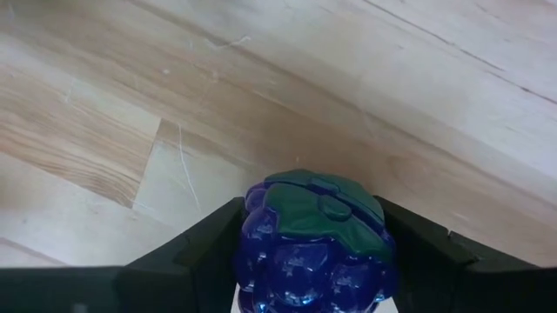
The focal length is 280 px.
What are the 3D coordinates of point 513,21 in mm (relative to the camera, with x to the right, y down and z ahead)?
(72, -42, 86)

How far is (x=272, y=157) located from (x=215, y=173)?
24mm

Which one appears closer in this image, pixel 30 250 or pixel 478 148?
pixel 478 148

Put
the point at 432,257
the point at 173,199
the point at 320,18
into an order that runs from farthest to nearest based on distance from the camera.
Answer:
the point at 173,199
the point at 320,18
the point at 432,257

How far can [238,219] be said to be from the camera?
89 millimetres

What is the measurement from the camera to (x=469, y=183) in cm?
10.4

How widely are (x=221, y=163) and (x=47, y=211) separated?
8.4 centimetres

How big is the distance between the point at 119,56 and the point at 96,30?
0.036 feet

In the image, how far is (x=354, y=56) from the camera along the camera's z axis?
9.3 centimetres

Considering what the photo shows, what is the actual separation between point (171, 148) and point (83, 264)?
7.7 centimetres

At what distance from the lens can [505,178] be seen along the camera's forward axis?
0.10m

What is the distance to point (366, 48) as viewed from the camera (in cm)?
9.2

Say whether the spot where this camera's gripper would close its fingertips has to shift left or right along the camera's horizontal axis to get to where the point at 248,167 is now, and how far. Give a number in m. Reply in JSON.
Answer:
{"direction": "left", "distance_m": 0.023}

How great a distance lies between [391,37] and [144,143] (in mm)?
96

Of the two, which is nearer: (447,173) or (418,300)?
(418,300)

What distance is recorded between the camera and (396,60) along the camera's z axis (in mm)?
93

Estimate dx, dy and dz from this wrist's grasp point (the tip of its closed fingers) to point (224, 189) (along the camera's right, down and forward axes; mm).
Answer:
(-32, -6, 4)

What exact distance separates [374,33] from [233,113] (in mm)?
54

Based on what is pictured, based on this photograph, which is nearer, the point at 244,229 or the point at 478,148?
the point at 244,229

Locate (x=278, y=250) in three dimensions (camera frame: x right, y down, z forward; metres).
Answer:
(0.000, 0.023, 0.070)

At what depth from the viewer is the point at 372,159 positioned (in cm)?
10.4

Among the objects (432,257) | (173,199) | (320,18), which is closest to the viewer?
(432,257)

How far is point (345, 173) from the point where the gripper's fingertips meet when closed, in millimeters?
19

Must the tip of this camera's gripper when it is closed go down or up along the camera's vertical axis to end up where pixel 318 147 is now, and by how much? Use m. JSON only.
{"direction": "up", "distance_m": 0.022}

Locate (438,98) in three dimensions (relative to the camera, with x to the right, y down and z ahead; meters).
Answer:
(0.054, -0.020, 0.096)

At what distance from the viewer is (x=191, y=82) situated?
0.329 feet

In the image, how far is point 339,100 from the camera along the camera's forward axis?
0.10m
